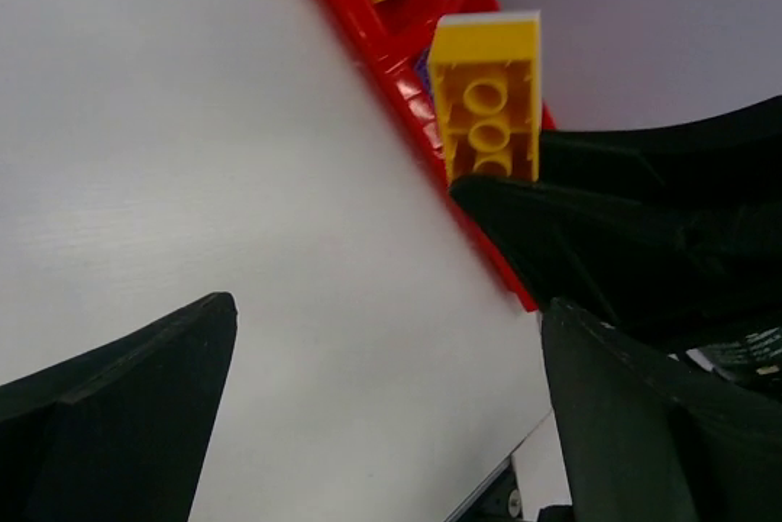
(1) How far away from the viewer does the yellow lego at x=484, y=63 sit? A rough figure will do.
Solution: 0.17m.
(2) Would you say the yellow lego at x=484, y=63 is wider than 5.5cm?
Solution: No.
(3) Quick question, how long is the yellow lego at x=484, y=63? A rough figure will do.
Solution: 0.05m.
